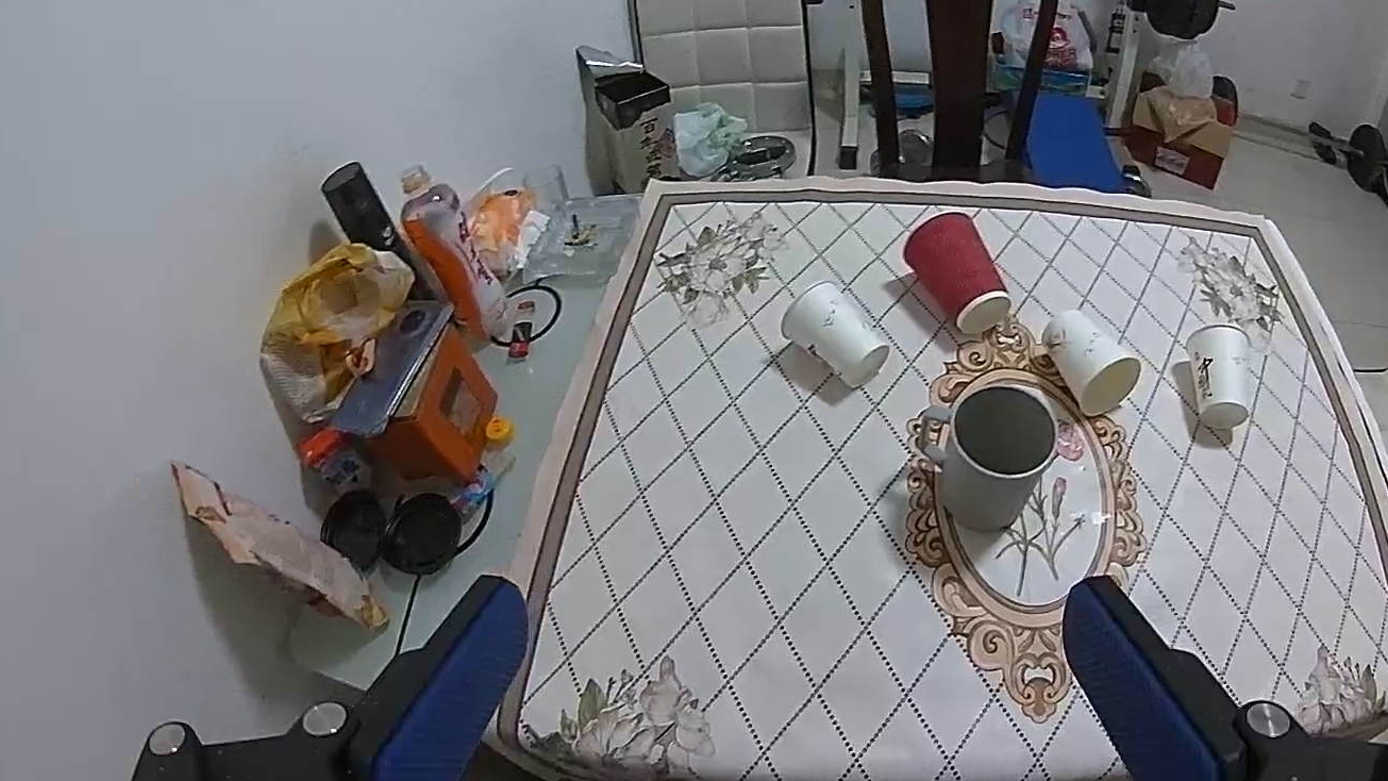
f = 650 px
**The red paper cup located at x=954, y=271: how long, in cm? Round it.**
13cm

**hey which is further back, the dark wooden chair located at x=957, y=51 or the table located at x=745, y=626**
the dark wooden chair

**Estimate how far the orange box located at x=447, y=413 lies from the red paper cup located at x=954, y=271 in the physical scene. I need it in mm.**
515mm

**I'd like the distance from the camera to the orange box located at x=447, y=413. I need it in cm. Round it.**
56cm

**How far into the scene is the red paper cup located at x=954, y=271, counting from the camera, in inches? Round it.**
25in

